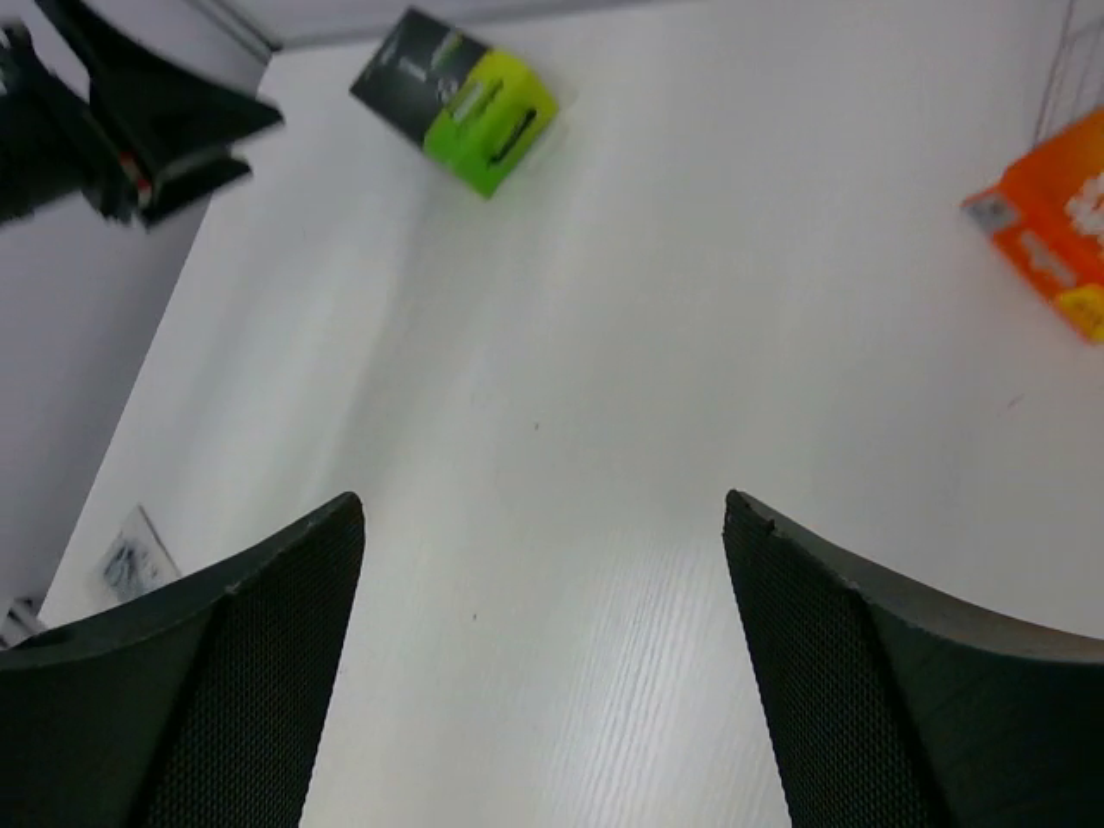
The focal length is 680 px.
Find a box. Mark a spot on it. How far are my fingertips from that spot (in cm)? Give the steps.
Where the fingertips would meet: pixel (540, 510), depth ≈ 14.9 cm
Box: pixel (466, 99), depth ≈ 53.4 cm
Ahead = object depth − fingertip depth = 53.4 − 14.9 = 38.5 cm
Right of the fingertips ≈ -6.4 cm
Down from the fingertips ≈ -27.3 cm
Total distance = √(ahead² + right² + down²) = √(38.5² + (-6.4)² + (-27.3)²) = 47.6 cm
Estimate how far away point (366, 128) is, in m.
0.68
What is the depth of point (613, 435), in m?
0.45
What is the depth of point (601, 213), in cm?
50.4
